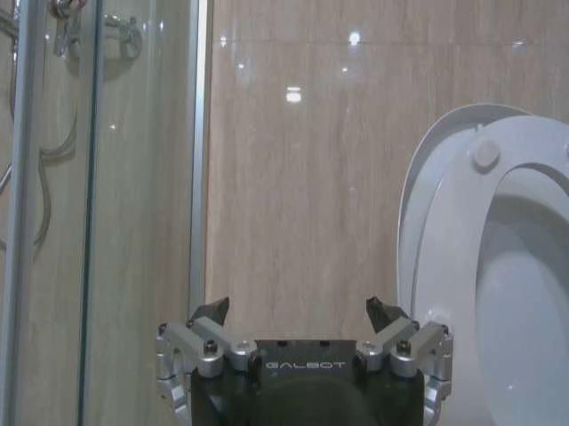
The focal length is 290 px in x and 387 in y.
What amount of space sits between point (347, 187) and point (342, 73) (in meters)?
0.226

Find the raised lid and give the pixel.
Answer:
(417, 177)

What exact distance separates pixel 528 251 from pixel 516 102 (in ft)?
1.288

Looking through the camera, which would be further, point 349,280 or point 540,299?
point 349,280

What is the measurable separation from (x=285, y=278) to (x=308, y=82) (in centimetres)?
38.0

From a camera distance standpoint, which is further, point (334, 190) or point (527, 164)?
point (334, 190)

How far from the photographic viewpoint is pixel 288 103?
743mm

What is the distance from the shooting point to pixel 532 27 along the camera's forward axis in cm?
72.0

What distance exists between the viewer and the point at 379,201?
695 millimetres

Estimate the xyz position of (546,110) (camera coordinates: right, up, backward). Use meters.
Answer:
(0.642, 0.195, -0.697)

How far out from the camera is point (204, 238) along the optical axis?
28.47 inches

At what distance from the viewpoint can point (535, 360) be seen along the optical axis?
445mm

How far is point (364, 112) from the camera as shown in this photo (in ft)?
2.370

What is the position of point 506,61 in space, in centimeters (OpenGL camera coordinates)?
(55.6, 29.1, -71.2)

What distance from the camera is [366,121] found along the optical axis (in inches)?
28.31

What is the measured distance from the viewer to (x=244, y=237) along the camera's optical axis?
712mm

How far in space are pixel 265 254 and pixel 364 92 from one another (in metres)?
0.393
